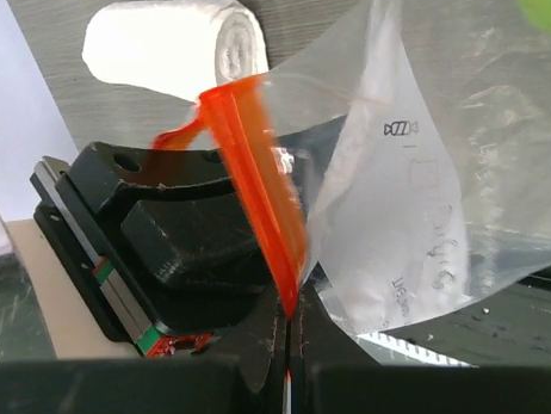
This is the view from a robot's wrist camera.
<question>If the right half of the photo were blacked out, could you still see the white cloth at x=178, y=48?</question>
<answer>Yes.</answer>
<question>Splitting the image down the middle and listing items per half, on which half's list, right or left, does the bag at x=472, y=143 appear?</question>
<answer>Right.</answer>
